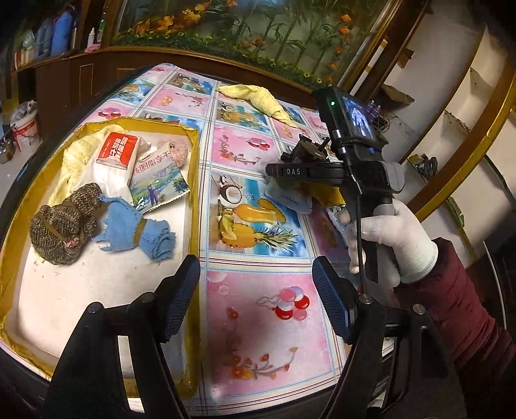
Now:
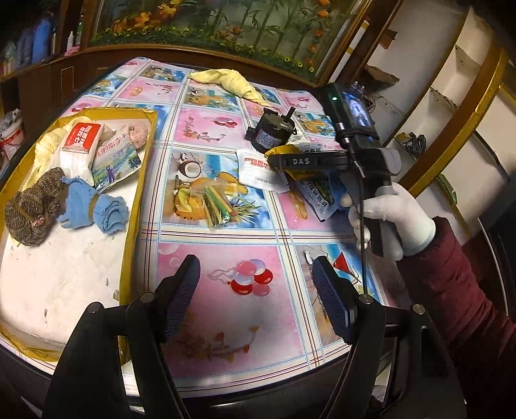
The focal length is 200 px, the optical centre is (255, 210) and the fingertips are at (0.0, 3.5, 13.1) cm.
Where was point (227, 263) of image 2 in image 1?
[271, 291]
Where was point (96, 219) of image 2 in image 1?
[144, 245]
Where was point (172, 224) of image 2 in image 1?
[219, 251]
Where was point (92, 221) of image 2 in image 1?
[135, 245]
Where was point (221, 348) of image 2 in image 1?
[266, 367]
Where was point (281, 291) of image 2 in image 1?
[316, 315]
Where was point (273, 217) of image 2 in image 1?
[308, 245]
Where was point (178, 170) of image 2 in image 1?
[220, 195]
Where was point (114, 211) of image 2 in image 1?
[164, 239]
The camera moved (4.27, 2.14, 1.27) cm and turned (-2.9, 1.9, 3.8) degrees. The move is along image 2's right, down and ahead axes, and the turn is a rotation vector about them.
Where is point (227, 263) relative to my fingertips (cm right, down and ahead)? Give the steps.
In image 1: (271, 291)
Lens distortion: small
Corrected for the turn = (271, 291) rotated by (2.9, -1.9, -3.8) degrees = (269, 278)
Parallax in x = 269 - 227 = 42 px
Pixels from centre = 269 - 255 = 14 px
Depth = (focal length * move right - pixels from centre * move ahead) / parallax = (200 * 4.27 - 14 * 1.27) / 42 = (854 - 17.78) / 42 = 836.22 / 42 = 19.9 cm
Right of the camera ≈ -2.9 cm
Down from the camera ≈ 5.5 cm
Offset = (right, down, depth) - fingertips = (-2.9, 5.5, 19.9) - (0.0, 3.5, 13.1) = (-2.9, 2.0, 6.8) cm
Between the fingers? no
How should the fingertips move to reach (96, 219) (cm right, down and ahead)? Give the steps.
In image 1: (144, 245)
Lens distortion: too large to triangulate
Depth by eye ≈ 13.2 cm
Right of the camera ≈ -13.8 cm
Down from the camera ≈ 0.7 cm
Offset = (right, down, depth) - fingertips = (-13.8, 0.7, 13.2) - (0.0, 3.5, 13.1) = (-13.8, -2.8, 0.1) cm
Between the fingers? no
